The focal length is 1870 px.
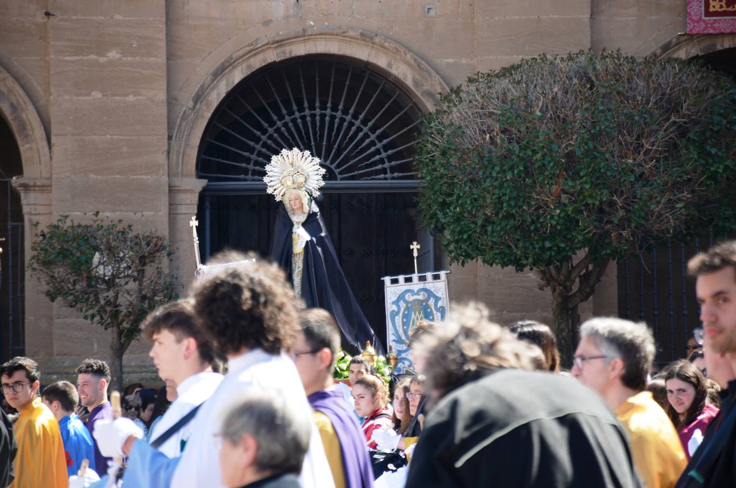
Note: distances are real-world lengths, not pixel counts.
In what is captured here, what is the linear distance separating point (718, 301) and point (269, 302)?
1325mm

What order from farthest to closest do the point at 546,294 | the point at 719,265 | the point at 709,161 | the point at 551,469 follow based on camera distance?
1. the point at 546,294
2. the point at 709,161
3. the point at 719,265
4. the point at 551,469

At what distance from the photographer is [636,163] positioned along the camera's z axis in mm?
17826

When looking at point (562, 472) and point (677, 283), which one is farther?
point (677, 283)

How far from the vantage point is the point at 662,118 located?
18.1m

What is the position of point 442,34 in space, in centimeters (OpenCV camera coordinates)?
(89, -251, 2239)

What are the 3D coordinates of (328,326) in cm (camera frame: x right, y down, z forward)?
(-14, 30, 683)

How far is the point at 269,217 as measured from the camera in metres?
26.1

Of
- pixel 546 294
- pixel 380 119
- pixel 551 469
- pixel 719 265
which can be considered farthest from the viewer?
pixel 380 119

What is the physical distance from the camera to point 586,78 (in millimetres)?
18616

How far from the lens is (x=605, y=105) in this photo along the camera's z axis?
17919mm

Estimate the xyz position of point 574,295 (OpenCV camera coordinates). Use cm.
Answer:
(218, 54, 1972)

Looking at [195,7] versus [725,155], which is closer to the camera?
[725,155]

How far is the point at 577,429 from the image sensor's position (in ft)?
13.9

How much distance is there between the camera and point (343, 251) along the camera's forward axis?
86.8 ft

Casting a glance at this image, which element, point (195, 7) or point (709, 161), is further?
point (195, 7)

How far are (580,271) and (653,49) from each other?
4.17m

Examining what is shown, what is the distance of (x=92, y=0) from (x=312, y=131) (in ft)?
15.0

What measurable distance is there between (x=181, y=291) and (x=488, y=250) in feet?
13.7

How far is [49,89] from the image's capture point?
21342 millimetres

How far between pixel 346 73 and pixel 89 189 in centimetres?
508

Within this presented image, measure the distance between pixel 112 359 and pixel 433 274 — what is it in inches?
135

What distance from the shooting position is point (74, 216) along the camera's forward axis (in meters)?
20.6
